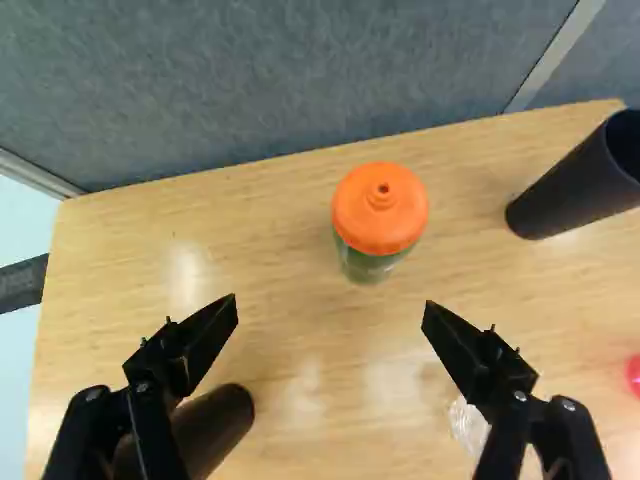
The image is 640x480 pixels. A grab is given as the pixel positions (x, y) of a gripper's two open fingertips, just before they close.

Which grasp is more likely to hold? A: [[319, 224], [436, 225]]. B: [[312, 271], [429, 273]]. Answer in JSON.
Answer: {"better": "A", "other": "slips"}

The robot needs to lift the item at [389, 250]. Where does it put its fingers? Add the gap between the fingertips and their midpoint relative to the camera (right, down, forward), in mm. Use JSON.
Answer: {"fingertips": [[323, 202], [436, 226]], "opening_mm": 90, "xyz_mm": [39, -28, 188]}

